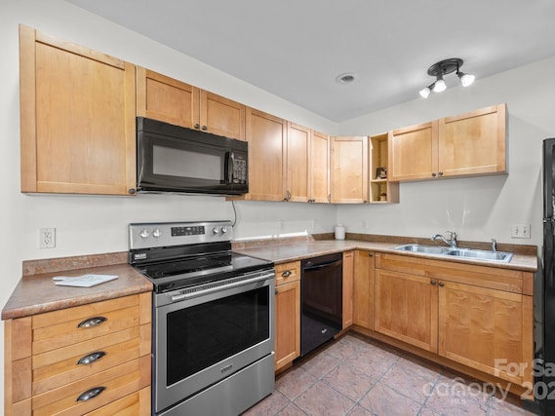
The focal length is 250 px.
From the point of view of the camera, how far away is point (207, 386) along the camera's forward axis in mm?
1510

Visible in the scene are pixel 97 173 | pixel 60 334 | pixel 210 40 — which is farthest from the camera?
pixel 210 40

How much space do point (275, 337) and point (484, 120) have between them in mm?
2526

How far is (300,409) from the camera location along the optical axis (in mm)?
1716

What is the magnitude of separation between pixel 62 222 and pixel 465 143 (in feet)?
10.5

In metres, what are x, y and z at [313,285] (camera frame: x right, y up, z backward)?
(0.33, -0.70, -2.27)

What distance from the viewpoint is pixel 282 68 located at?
2.31 metres

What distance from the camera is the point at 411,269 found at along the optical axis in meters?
2.28

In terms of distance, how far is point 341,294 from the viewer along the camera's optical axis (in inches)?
100

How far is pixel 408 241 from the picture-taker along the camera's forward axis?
291 cm

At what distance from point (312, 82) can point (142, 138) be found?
5.68ft

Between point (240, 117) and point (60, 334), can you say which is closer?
point (60, 334)

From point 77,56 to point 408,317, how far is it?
10.1 feet

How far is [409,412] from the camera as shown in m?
1.68

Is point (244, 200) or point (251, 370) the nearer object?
point (251, 370)

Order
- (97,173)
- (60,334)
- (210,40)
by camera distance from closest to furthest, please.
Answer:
(60,334) → (97,173) → (210,40)

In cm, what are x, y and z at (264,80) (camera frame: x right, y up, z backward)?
(-12, 127, -253)

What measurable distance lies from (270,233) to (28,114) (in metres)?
2.05

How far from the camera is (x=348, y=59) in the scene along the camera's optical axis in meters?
2.14

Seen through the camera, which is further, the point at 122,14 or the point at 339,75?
the point at 339,75

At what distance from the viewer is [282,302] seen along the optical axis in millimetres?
2013

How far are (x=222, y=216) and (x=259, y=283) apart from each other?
854 mm

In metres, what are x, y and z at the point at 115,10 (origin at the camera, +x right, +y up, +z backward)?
(-1.05, 1.29, -1.67)
